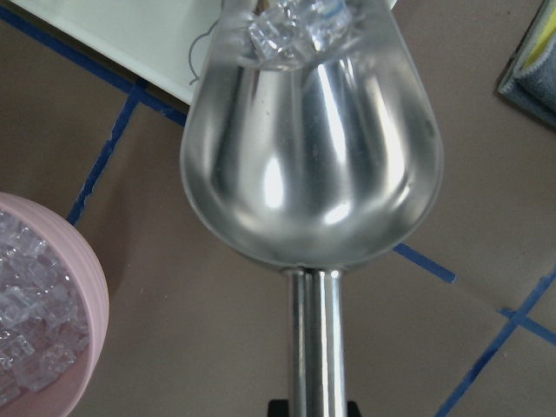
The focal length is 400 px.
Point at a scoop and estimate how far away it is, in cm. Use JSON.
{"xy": [311, 161], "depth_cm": 12.3}
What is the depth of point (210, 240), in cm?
36.3
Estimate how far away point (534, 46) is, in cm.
31.7
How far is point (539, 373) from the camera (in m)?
0.381
